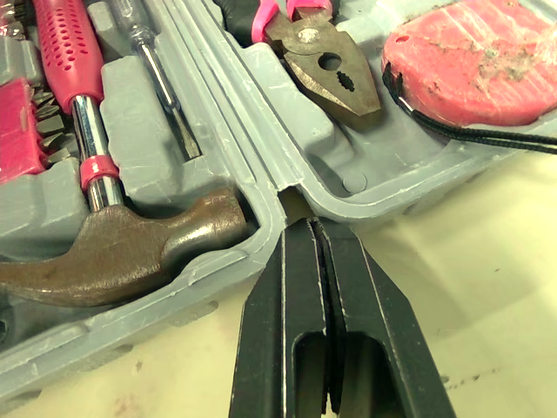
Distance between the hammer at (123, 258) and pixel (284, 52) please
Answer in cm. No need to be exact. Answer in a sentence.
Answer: They're about 10 centimeters apart.
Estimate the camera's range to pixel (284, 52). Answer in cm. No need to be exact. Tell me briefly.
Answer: About 13 centimeters.
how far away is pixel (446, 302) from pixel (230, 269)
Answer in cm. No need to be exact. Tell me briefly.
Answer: ~6 centimeters
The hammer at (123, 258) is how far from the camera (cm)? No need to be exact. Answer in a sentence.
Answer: It's roughly 9 centimeters from the lens.
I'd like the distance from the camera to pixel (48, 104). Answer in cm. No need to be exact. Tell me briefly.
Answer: Depth: 13 centimeters.
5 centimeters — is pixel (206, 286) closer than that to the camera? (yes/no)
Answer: No
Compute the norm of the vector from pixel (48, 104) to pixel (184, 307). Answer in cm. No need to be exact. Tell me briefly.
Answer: About 10 centimeters apart.
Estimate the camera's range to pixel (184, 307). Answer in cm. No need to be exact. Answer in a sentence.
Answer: That's 9 centimeters.
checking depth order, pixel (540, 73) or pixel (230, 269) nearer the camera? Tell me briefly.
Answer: Looks like pixel (230, 269).
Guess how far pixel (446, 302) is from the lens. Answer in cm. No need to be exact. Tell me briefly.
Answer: Approximately 10 centimeters.
